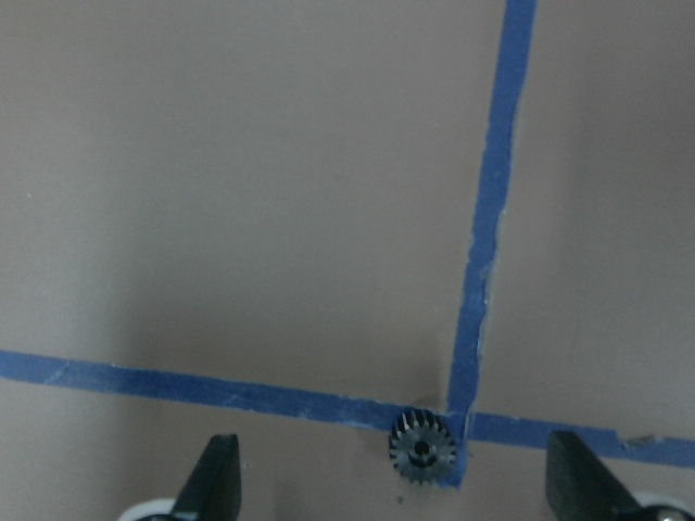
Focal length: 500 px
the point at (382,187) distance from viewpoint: 16.8 centimeters
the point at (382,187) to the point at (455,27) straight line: 5.6 centimeters
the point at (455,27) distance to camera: 16.3 centimeters
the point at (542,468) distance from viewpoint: 17.4 centimeters
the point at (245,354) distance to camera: 17.3 centimeters
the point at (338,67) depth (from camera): 16.5 centimeters
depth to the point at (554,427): 17.3 centimeters
